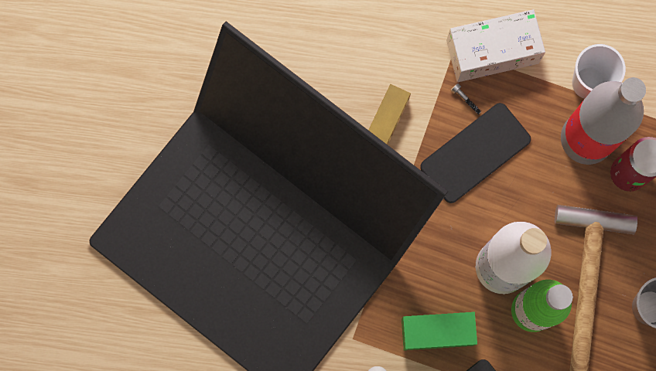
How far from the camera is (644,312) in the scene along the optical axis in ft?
6.334

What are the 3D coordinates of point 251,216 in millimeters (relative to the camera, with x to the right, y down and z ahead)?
(-106, 43, 1944)

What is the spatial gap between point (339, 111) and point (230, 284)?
31.9 cm

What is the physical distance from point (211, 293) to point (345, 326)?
19.0cm

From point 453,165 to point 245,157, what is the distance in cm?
29.1

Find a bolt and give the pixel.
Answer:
[465,98]

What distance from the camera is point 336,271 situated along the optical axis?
1.931 m

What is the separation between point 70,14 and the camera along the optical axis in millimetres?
2003

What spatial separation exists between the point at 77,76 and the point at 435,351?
636mm

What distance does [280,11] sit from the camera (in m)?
2.004

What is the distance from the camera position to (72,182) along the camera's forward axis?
6.444ft

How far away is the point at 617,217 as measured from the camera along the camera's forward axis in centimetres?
193.0

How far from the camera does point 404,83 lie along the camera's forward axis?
1987 millimetres

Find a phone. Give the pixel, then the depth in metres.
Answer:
[476,151], 1.962 metres

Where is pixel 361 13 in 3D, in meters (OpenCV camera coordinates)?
(0.048, -0.246, 2.003)

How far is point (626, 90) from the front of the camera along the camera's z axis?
5.500 ft
